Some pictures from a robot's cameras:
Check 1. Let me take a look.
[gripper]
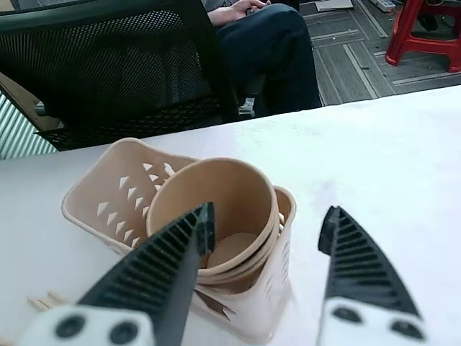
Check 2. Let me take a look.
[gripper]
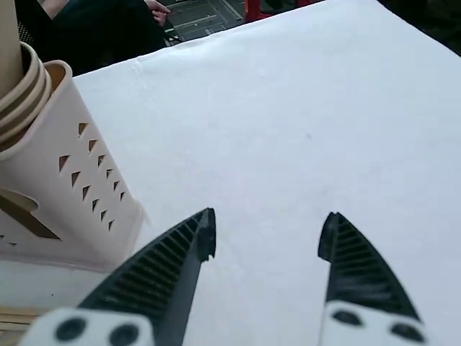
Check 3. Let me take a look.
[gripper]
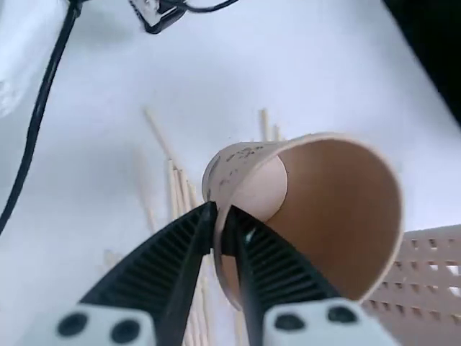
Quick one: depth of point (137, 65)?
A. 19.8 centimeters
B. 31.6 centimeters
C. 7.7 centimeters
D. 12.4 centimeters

B.

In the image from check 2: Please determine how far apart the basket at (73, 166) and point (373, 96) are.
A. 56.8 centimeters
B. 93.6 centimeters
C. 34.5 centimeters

C.

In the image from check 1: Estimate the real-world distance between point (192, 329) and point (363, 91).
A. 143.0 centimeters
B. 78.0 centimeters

A.

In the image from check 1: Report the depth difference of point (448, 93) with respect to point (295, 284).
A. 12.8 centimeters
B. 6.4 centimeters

A.

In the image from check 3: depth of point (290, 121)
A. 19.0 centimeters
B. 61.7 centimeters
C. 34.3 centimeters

C.

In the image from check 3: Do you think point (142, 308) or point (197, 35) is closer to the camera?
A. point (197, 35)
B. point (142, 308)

B.

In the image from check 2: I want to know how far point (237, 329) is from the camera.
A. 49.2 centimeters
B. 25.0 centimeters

B.

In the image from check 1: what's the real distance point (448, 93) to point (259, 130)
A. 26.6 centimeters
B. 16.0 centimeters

A.

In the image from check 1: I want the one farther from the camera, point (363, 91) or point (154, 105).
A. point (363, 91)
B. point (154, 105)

A.

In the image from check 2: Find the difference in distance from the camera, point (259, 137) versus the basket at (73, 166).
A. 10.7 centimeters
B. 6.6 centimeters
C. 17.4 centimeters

C.

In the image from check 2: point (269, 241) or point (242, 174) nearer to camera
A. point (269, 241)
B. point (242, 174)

A.

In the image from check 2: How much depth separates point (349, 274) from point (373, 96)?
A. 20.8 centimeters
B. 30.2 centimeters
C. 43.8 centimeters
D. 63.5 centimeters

B.

